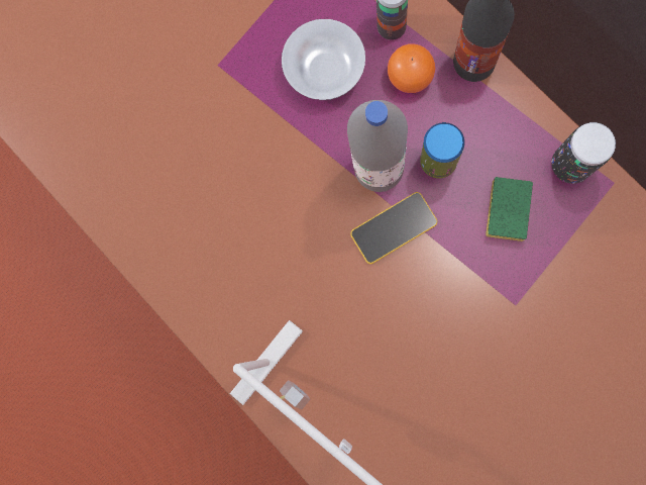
Depth-wise, of the phone at pixel (394, 227) and the point at (206, 413), the nearer is the phone at pixel (394, 227).
The bottle at pixel (378, 143) is at a depth of 975 mm.
Depth-wise, of the bowl at pixel (323, 59) and the point at (470, 8), the nearer is the point at (470, 8).
In camera coordinates, the point at (398, 417) has a depth of 1177 mm.
Depth-wise, of the sponge at pixel (509, 209) and the point at (142, 403), the nearer is the sponge at pixel (509, 209).
The depth at the point at (322, 388) is 1195 mm.
